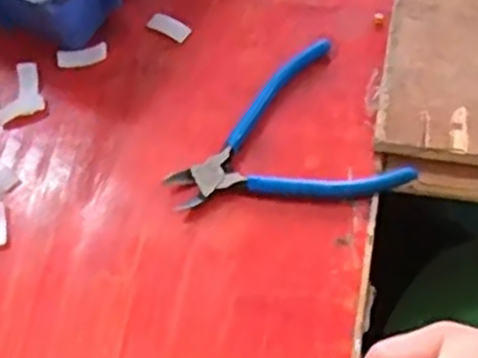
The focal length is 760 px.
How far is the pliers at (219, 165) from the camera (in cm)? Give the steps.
Opposite edges: (164, 181), (416, 172)
Real size parallel to the image plane ~ 16.2 cm
Size in the image = sqrt((416 - 164)**2 + (181 - 172)**2) = 252 px
Depth = focal length * real size / size in the image = 760 * 16.2 / 252 = 48.9 cm
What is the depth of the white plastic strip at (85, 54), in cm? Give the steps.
Opposite edges: (56, 61), (107, 51)
Real size parallel to the image plane ~ 3.6 cm
Size in the image = sqrt((107 - 56)**2 + (61 - 51)**2) = 52 px
Depth = focal length * real size / size in the image = 760 * 3.6 / 52 = 52.6 cm
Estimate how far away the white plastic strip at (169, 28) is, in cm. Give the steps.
Opposite edges: (150, 18), (188, 36)
Real size parallel to the image plane ~ 3.0 cm
Size in the image = sqrt((188 - 150)**2 + (36 - 18)**2) = 42 px
Depth = focal length * real size / size in the image = 760 * 3.0 / 42 = 54.3 cm
